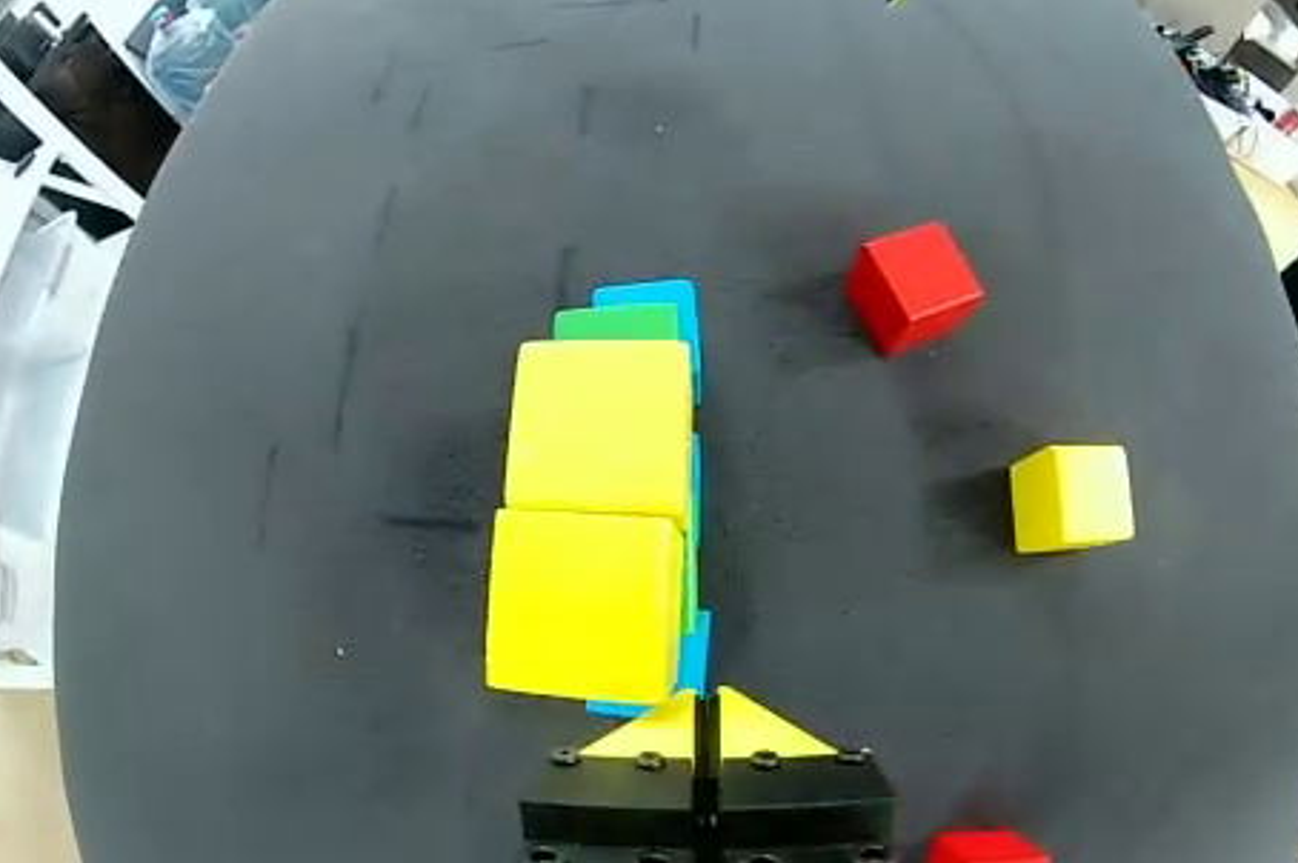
Tell me the width of the placed yellow cube at x=598, y=441 in the real world. In inches, please.
1.2 inches
I need to know which is nearer the camera, the placed yellow cube at x=598, y=441 or the red cube at x=916, y=290.
The placed yellow cube
